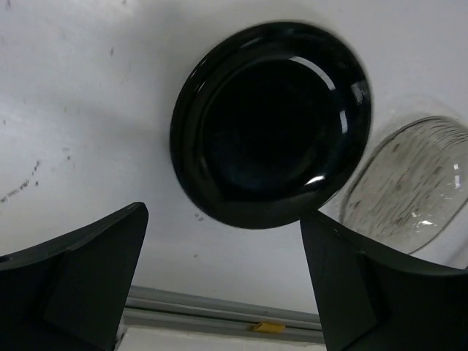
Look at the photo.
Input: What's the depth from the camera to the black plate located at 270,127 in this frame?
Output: 20.4 cm
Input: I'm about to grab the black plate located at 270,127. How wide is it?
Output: 14.7 cm
